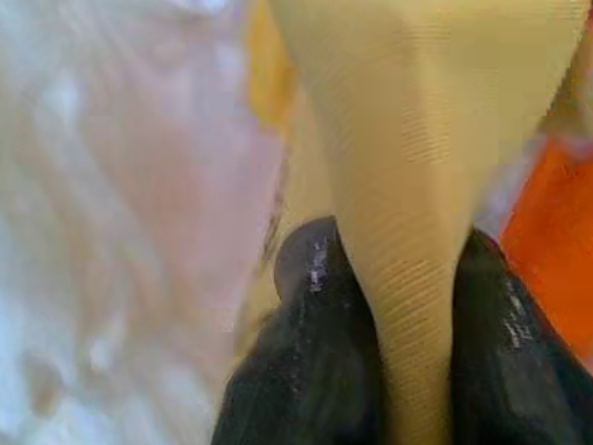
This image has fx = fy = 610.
**Question:** How far away from the viewer does point 352,206 sit?
**Answer:** approximately 6.9 cm

**Question:** What's the camera's distance to point 364,23?
**Answer:** approximately 7.7 cm

**Question:** Is point 408,361 farther from the camera than point 526,41? Answer yes or no.
**Answer:** no

**Question:** What's the depth to point 393,439?
**Answer:** approximately 6.4 cm

